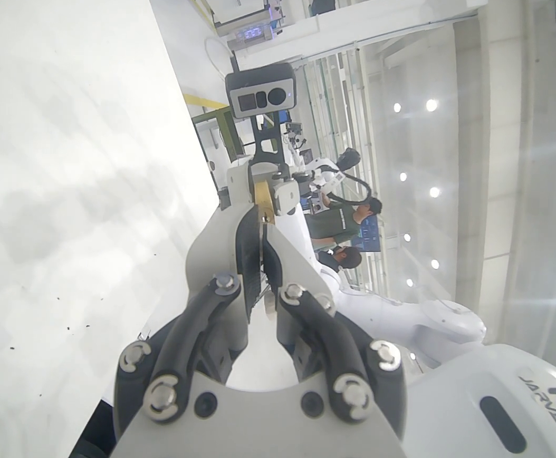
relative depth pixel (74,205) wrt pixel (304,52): -354.8 cm.
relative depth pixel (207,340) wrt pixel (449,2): -278.5 cm.
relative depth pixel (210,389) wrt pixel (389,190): -510.3 cm.
